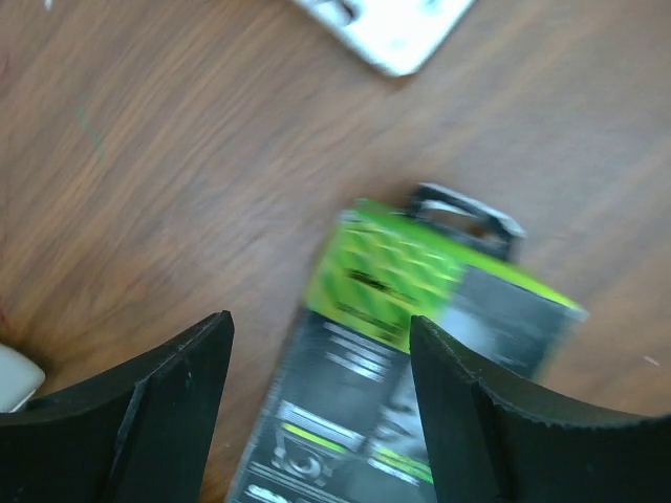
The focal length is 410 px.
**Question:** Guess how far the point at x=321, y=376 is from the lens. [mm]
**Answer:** 172 mm from the camera.

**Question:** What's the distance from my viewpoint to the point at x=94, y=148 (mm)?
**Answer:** Roughly 218 mm.

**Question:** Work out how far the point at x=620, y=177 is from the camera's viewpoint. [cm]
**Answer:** 19.0 cm, roughly.

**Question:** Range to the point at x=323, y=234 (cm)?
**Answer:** Maybe 21.3 cm.

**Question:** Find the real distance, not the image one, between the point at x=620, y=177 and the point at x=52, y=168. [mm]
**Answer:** It comes to 292 mm.

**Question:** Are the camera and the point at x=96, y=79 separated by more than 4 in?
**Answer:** yes

